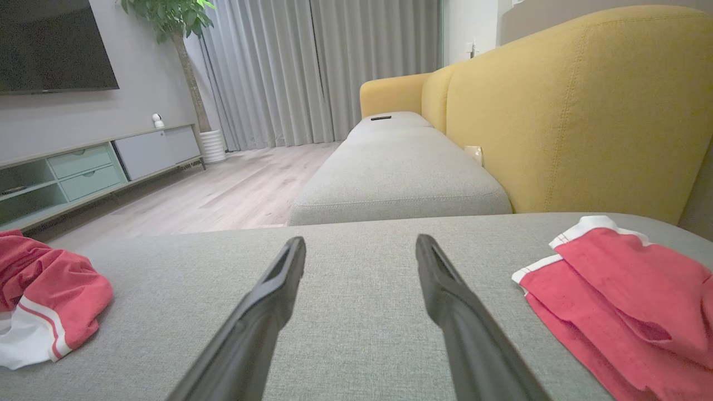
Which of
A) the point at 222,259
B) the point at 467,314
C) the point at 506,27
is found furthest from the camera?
the point at 506,27

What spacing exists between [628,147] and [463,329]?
646 mm

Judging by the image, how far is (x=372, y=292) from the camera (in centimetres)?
28.1

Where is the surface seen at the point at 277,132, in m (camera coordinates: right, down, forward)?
(-1.106, -1.256, 3.790)

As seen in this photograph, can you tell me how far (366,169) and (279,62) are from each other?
3352mm

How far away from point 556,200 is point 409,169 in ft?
1.143

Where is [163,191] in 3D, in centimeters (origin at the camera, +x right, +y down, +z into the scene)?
(-166.7, -26.9, 233.7)

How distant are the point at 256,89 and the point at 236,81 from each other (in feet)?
0.925

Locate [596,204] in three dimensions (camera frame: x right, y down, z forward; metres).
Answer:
(0.477, -0.038, 0.535)

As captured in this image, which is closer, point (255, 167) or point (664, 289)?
point (664, 289)

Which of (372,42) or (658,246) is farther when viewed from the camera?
(372,42)

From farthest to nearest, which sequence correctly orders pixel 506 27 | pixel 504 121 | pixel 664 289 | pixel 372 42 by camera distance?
pixel 372 42, pixel 506 27, pixel 504 121, pixel 664 289

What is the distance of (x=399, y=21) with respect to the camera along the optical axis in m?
3.123

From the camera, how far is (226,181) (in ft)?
7.805

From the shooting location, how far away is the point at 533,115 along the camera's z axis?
56.5 cm

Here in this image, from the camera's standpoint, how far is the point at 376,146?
1.078 meters

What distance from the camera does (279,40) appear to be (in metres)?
3.286

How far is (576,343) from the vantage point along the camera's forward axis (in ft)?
0.661

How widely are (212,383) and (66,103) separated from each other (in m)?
2.986

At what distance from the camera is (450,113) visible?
1.393m

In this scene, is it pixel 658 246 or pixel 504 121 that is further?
pixel 504 121

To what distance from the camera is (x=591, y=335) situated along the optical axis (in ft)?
0.632

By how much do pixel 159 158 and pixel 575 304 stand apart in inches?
115.58
